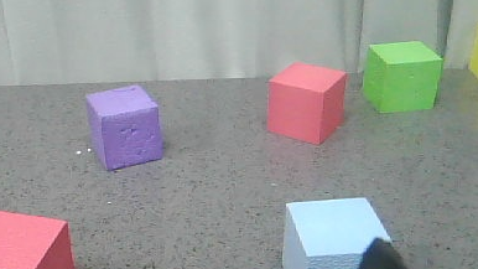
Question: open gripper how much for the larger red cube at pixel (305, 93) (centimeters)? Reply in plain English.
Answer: To fit around the larger red cube at pixel (305, 93), the fingers should spread 8.2cm.

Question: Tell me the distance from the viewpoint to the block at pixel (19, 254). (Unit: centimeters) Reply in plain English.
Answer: From the look of it, the block at pixel (19, 254) is 40.0cm from the camera.

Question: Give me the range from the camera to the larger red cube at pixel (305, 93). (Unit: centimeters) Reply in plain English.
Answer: The larger red cube at pixel (305, 93) lies at roughly 60.7cm from the camera.

